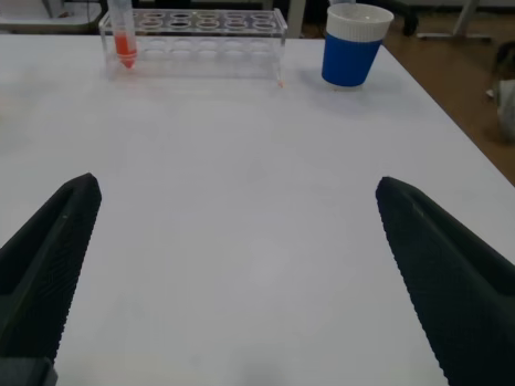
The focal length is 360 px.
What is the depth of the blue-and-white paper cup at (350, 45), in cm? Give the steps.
Physical span ≈ 6.2 cm
Edge pixels: (326, 43), (378, 48)
Apparent span = √((378 - 326)² + (48 - 43)²) = 52 px
Depth = focal length × physical span / apparent span = 360 × 6.2 / 52 = 42.9 cm
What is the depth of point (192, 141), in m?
0.395
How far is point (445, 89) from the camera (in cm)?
209.0
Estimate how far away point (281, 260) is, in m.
0.280
